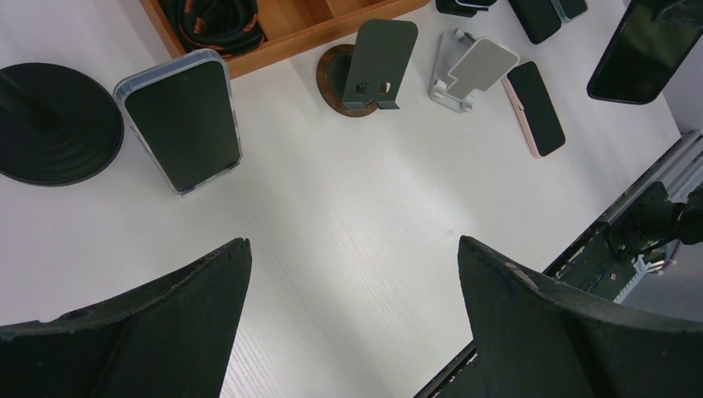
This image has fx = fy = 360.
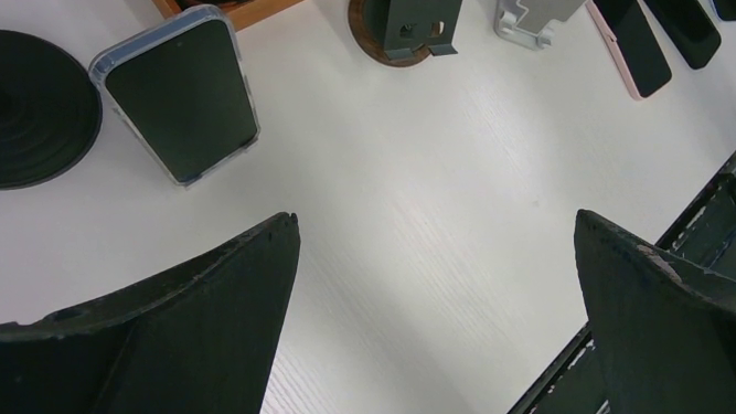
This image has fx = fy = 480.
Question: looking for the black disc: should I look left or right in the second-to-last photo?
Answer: Left.

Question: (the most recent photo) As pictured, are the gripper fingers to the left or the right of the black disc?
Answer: Right.

